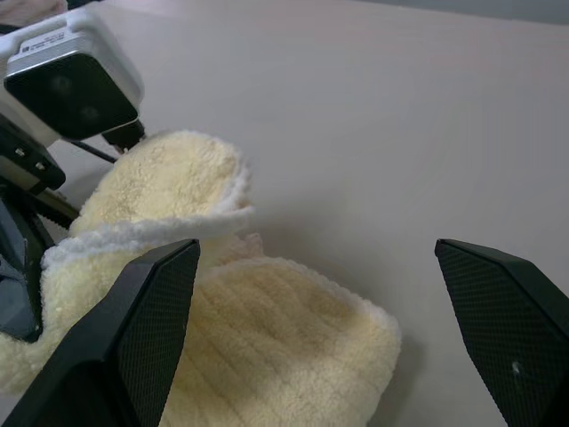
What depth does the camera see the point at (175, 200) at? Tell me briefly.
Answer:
Around 147 mm.
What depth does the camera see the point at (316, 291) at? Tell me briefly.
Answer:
Around 184 mm.
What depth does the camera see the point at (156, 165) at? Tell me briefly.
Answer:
Around 162 mm.
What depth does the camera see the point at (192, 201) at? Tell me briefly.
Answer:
Around 144 mm.
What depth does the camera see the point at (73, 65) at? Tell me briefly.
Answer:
Around 143 mm.
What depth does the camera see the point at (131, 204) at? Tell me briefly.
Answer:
Around 156 mm.
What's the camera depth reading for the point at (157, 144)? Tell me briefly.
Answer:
169 mm from the camera.
